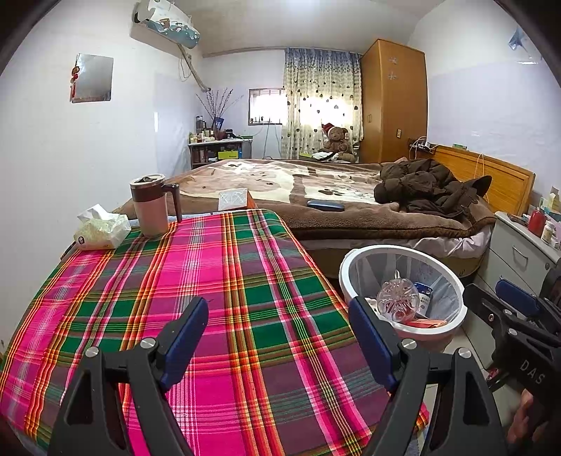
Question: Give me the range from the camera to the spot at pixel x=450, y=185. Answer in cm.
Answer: 77.4 centimeters from the camera.

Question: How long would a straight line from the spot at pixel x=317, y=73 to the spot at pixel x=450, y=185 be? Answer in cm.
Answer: Around 224.0 centimeters, point to point.

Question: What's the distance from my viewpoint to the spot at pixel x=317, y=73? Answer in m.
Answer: The camera is 2.039 meters from the spot at pixel x=317, y=73.

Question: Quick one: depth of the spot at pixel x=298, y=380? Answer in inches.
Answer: 7.0 inches.

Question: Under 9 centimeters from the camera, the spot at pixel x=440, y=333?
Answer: no

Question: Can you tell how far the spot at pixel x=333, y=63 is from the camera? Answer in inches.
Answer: 76.3 inches from the camera.

